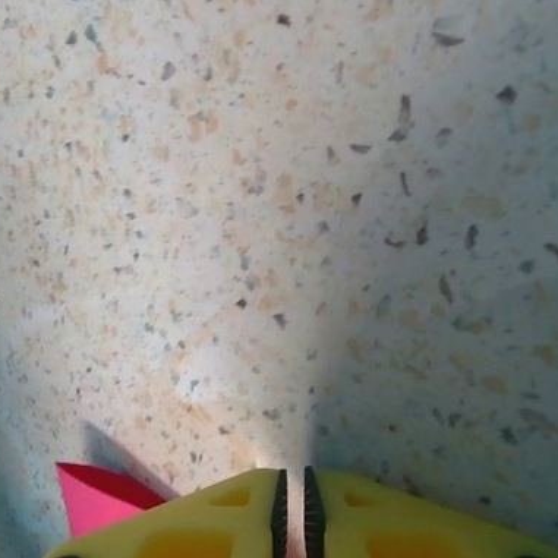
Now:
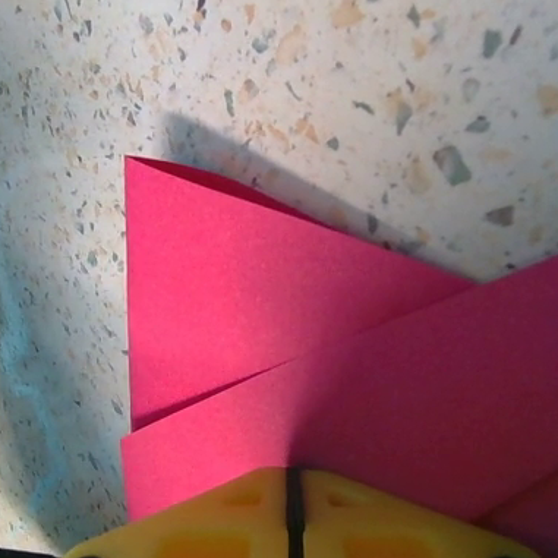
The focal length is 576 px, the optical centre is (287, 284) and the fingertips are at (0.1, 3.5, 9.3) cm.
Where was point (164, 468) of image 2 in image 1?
out of view
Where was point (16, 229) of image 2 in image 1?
out of view
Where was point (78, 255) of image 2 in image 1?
[38, 501]
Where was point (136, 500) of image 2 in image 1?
out of view
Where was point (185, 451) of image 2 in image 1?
out of view
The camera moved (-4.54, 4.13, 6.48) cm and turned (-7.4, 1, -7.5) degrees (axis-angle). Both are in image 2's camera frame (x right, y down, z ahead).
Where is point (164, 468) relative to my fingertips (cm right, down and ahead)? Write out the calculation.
Same point in image 1: out of view, so can't triangulate
Depth by eye ≈ 11.0 cm
Right of the camera = (x - centre x) · depth / focal length = (164 - 287) · 11.0 / 576 = -2.3 cm
Down from the camera = (y - centre y) · depth / focal length = (468 - 284) · 11.0 / 576 = 3.5 cm
From the fingertips = (right, down, depth) - fingertips = (-2.3, 3.5, 11.0) - (0.1, 3.5, 9.3) = (-2.4, 0.0, 1.7) cm
Between the fingers? maybe
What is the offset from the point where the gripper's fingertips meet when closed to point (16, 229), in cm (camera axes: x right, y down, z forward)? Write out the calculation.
Same point in image 1: out of view, so can't triangulate
Depth by eye ≈ 14.3 cm
Right of the camera = (x - centre x) · depth / focal length = (16 - 287) · 14.3 / 576 = -6.7 cm
Down from the camera = (y - centre y) · depth / focal length = (229 - 284) · 14.3 / 576 = -1.4 cm
From the fingertips = (right, down, depth) - fingertips = (-6.7, -1.4, 14.3) - (0.1, 3.5, 9.3) = (-6.8, -4.9, 5.0) cm
Between the fingers? no
